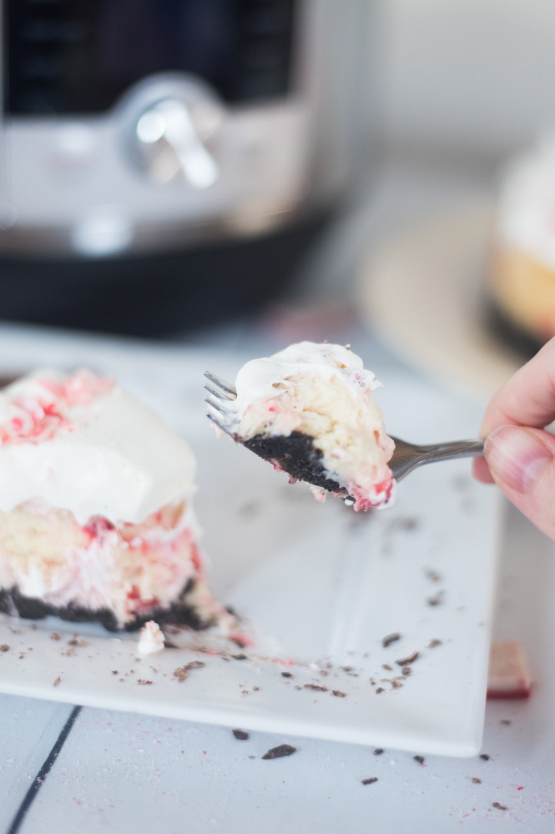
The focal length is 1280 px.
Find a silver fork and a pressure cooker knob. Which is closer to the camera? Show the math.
Silver fork: at (402, 449), depth ≈ 49.2 cm
Pressure cooker knob: at (179, 141), depth ≈ 64.4 cm
Comparison: 49.2 < 64.4
Answer: silver fork
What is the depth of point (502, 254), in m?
0.715
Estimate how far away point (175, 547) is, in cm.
51.3
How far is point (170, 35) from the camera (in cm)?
62.4
